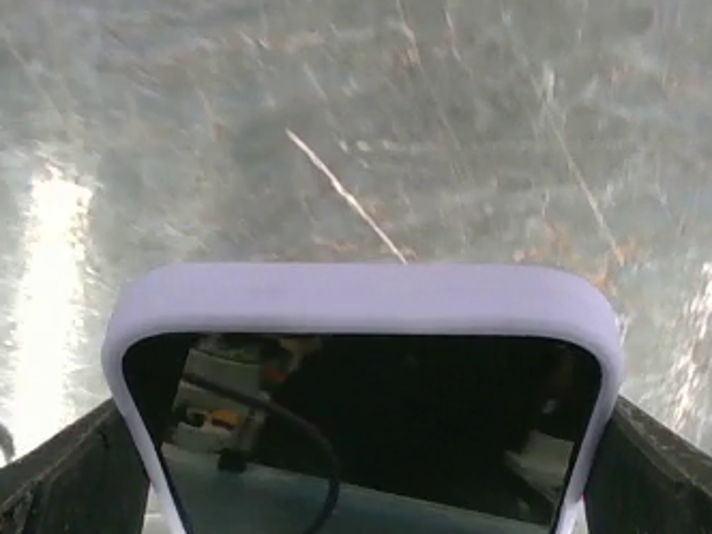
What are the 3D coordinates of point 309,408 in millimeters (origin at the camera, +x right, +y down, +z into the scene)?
(-7, 22, 131)

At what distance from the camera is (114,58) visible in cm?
29.8

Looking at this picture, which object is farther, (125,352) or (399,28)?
(399,28)

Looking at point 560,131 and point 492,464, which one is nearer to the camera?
point 492,464

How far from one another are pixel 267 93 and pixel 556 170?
11.6cm

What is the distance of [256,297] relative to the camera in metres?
0.12

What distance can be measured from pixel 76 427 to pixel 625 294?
268 millimetres

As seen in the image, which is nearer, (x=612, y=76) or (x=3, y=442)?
(x=3, y=442)

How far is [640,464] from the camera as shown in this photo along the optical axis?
0.357ft

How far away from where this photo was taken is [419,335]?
11.5 cm

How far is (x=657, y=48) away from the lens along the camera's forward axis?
33.0 centimetres

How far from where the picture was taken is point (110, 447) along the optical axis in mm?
119

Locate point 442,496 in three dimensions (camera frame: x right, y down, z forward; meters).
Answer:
(0.016, 0.041, 0.149)

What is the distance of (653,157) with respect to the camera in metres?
0.34

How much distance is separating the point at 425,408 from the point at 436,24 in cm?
21.8

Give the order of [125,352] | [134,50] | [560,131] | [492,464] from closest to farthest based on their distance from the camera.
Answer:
[125,352]
[492,464]
[134,50]
[560,131]

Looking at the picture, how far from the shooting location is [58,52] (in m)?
0.29

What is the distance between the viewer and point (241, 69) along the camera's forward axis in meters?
0.30

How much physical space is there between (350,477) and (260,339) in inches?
1.60

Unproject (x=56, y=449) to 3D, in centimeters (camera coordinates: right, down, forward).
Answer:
(-4.0, 2.4, 11.2)

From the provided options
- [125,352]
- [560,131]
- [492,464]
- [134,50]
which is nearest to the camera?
[125,352]

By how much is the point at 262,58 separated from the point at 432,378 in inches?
8.24

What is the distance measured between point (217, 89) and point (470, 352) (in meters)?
0.21
